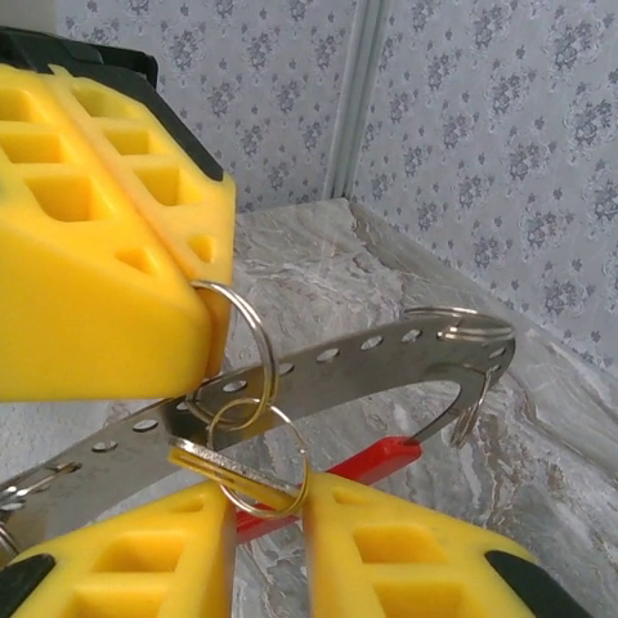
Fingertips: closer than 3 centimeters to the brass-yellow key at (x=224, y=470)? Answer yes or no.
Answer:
Yes.
